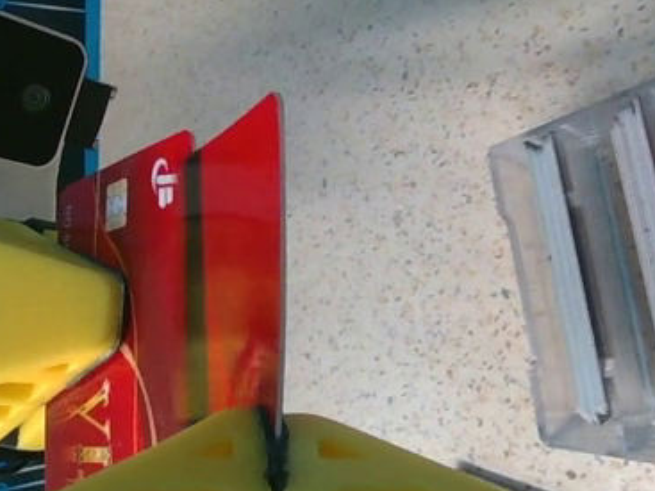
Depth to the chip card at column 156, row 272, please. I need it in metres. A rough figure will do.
0.13 m
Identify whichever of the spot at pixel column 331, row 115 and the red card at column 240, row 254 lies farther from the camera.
the spot at pixel column 331, row 115
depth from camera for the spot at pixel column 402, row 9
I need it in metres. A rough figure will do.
0.35 m
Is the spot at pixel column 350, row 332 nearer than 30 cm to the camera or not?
no
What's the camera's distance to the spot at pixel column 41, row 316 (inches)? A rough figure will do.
5 in
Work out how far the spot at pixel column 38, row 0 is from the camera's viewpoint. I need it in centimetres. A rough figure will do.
73 cm
